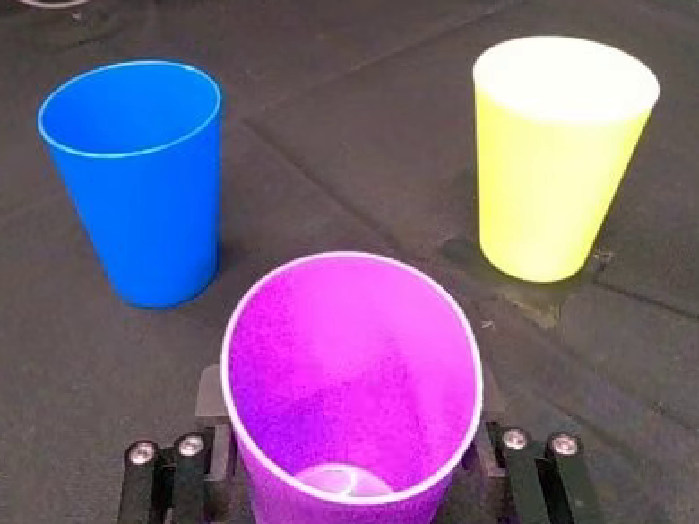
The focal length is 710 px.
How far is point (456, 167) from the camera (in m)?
0.35
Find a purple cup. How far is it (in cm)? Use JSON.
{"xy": [352, 361], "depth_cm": 18.7}
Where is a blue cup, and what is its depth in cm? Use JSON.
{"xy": [128, 130], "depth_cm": 28.4}
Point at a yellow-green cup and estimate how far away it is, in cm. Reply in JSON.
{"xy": [586, 128], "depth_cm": 22.7}
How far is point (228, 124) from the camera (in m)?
0.39
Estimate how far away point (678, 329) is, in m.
0.26
